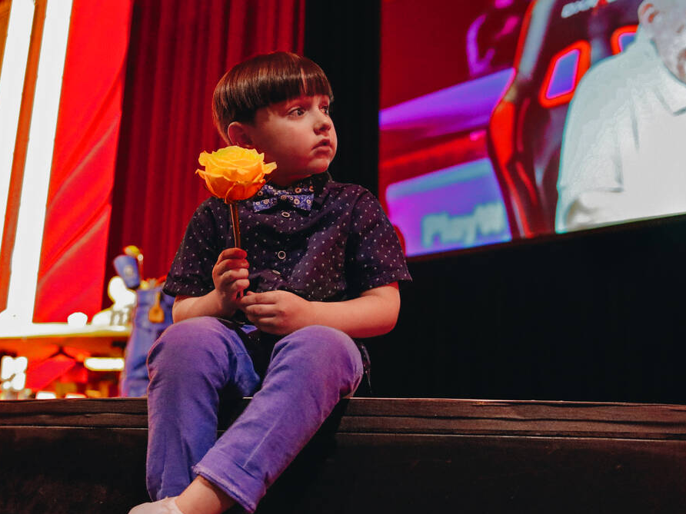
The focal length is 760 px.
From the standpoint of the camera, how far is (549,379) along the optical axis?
2.39 metres

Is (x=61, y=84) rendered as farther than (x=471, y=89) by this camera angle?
Yes

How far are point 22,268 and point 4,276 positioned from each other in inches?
6.0

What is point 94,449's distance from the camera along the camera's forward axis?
1106mm

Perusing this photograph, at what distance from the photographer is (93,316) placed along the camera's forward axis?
3.89 meters

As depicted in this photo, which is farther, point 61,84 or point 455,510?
point 61,84

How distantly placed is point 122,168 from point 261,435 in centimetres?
327

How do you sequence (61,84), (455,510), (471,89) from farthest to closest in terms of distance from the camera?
(61,84), (471,89), (455,510)

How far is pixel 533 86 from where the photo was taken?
8.16ft

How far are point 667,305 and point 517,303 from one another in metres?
0.48

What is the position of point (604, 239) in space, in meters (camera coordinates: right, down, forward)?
(0.78, -0.05, 2.27)

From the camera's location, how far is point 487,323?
2.57 metres

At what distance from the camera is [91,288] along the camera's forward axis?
12.9ft

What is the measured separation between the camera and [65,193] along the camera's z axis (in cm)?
404

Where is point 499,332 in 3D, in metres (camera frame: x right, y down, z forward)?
(0.52, 0.25, 2.53)

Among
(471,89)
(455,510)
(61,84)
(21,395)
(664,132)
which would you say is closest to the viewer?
(455,510)

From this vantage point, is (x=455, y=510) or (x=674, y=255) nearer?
(x=455, y=510)

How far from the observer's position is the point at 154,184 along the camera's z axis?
3.78 meters

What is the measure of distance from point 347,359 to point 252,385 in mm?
164

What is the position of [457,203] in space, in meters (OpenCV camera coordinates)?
(0.40, -0.19, 2.62)

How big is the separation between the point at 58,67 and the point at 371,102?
7.21ft

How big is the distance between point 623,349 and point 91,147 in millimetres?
2916

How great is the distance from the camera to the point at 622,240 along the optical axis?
2.25 metres
